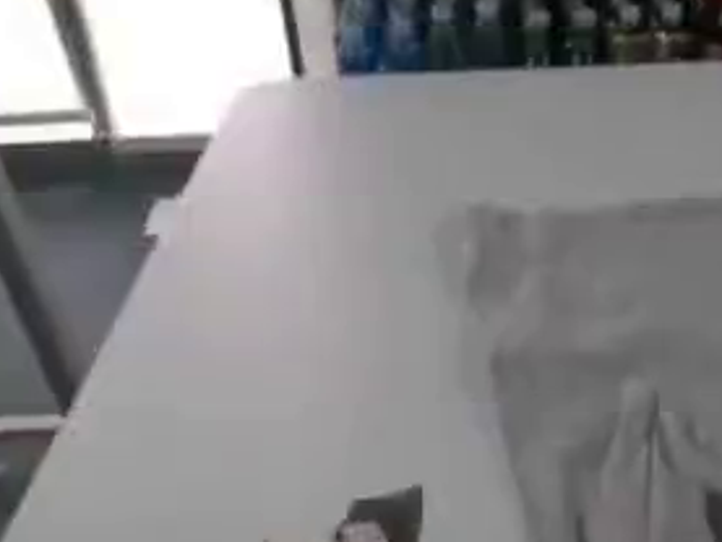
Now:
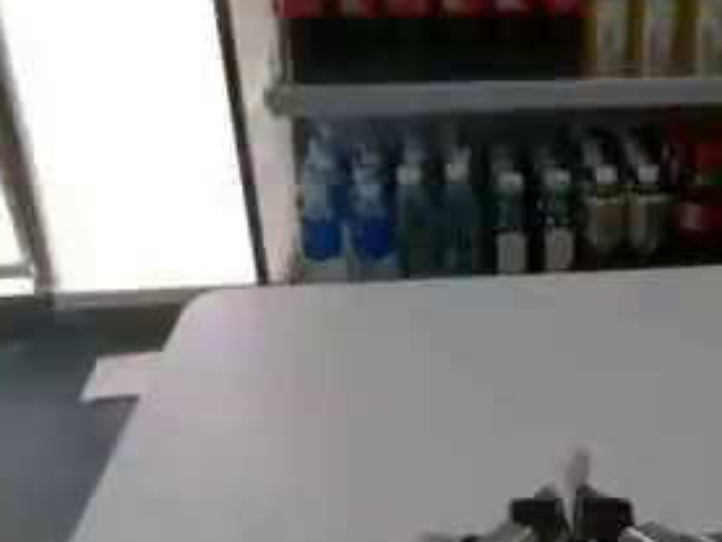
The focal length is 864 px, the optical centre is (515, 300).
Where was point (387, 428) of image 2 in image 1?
[398, 179]
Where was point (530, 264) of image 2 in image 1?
hidden
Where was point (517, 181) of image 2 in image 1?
[545, 19]
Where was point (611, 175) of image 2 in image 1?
[636, 13]
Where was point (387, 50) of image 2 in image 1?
out of view
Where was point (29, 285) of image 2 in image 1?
[89, 130]
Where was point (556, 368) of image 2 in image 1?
[541, 139]
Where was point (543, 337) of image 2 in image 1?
[533, 117]
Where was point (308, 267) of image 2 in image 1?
hidden
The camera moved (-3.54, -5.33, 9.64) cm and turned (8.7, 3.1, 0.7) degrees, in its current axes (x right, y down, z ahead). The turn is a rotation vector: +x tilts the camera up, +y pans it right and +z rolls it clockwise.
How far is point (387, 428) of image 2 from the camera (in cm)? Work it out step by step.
Match in image 1: (398, 179)
Lens distortion: small
Corrected for the turn = (398, 179) rotated by (-8.7, -3.1, -0.7) degrees = (351, 312)
Disparity in y = 312 - 428 = -116 px
Pixels from centre = 312 - 300 = 12 px
Depth = (focal length * move down - pixels from centre * move ahead) / disparity = (864 * (-5.33) - 12 * 9.64) / (-116) = (-4605.12 - 115.68) / (-116) = -4720.8 / (-116) = 40.7 cm
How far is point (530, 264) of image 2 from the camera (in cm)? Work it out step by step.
Match in image 1: hidden, so can't triangulate
Estimated depth ~ 136.3 cm
